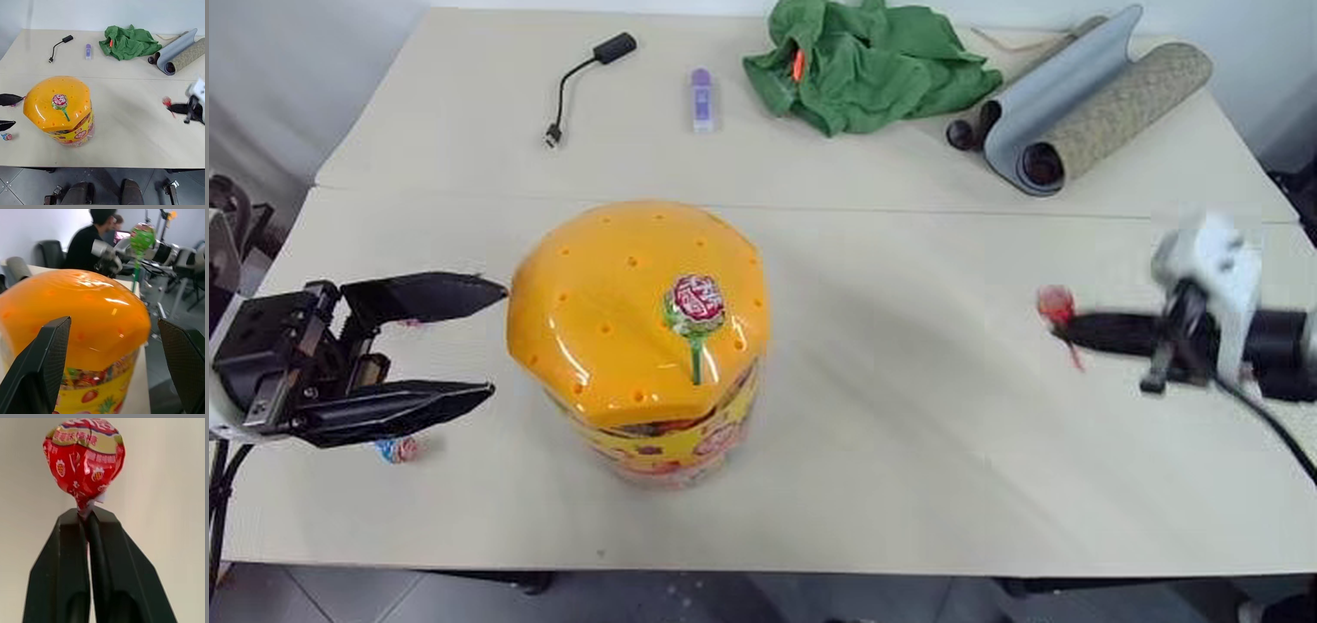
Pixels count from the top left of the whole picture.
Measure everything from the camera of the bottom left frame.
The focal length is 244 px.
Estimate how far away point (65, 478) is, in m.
0.086
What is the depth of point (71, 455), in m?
0.083
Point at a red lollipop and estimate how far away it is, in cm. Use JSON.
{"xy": [84, 455], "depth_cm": 8.1}
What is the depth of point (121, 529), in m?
0.077
